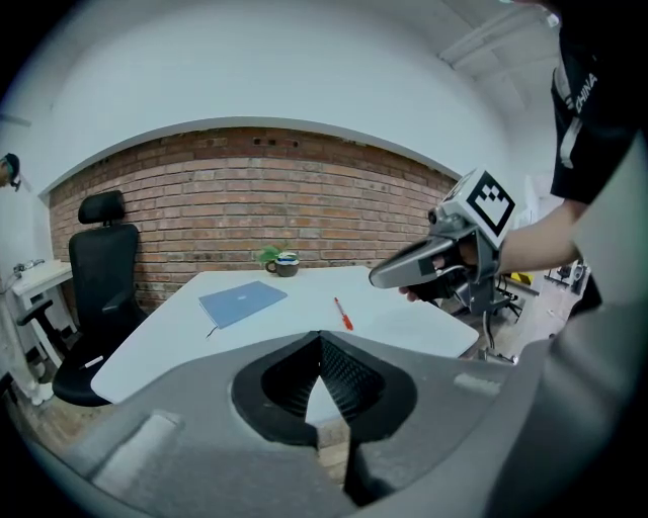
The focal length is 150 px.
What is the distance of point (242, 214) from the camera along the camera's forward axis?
69.9 cm

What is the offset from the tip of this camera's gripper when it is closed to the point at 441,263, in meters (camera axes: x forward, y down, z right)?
(0.031, -0.046, 0.124)

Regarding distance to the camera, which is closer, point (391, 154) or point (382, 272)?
point (382, 272)

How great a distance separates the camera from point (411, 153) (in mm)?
731

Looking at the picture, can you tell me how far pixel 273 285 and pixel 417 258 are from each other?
47.2 centimetres

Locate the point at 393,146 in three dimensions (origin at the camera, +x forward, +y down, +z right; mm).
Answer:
(697, -616, 406)

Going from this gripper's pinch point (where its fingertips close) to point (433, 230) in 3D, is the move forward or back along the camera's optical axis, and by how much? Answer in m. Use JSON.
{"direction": "forward", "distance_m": 0.069}

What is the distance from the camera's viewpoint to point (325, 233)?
2.705 ft

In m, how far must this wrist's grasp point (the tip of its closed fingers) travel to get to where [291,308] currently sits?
0.307

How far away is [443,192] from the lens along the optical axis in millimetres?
990

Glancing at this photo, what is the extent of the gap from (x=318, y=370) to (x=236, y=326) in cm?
28.1

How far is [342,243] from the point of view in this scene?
2.830 ft

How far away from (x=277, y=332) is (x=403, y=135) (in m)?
1.081

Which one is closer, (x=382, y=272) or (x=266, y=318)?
(x=382, y=272)

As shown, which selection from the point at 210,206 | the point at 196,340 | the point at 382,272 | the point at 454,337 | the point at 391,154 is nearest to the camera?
the point at 382,272

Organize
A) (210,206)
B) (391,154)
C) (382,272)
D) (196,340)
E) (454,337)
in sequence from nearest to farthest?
(382,272) → (196,340) → (454,337) → (210,206) → (391,154)

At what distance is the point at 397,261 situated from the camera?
0.544ft

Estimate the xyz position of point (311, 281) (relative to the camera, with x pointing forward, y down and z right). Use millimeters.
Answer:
(574, 96, -34)

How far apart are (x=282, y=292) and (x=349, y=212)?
1.931 ft

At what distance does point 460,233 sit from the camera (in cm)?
12.9

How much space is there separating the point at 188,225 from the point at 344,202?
0.838 meters

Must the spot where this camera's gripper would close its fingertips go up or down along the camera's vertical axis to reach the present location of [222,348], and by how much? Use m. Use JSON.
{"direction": "down", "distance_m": 0.118}

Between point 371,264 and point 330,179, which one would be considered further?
point 371,264

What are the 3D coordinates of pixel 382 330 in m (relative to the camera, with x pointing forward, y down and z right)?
(0.313, 0.167, 0.140)

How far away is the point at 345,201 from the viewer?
2.673 feet

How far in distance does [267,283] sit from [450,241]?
531 millimetres

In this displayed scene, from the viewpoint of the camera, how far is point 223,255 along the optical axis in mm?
714
